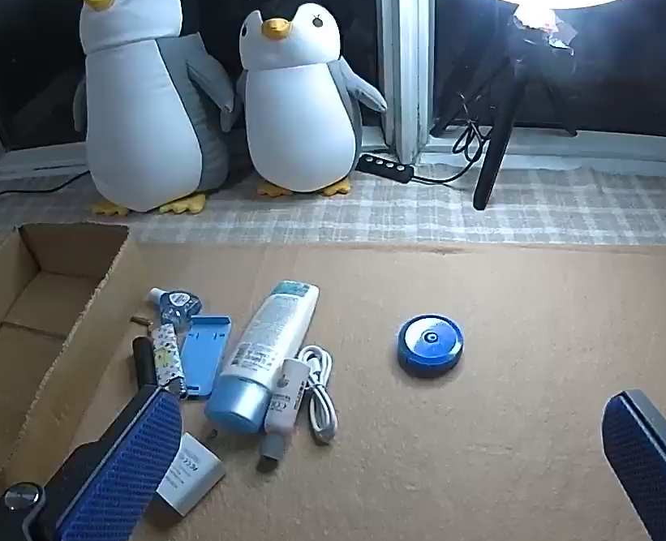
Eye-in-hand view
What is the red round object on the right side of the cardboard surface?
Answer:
The round object is blue rather than red, and it resembles a lid or a shallow container.
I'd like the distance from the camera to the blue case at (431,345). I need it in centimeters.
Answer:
37.0 cm
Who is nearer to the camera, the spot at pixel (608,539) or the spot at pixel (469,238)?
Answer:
the spot at pixel (608,539)
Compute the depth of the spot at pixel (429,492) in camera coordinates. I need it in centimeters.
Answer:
29.8 cm
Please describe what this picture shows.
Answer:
Two gripper jaws extend over a brown cardboard surface holding assorted small items, with two plush penguins and a lit lamp on a tripod stand in front of a window behind it.
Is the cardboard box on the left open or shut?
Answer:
Open
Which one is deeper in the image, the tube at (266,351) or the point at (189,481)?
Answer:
the tube
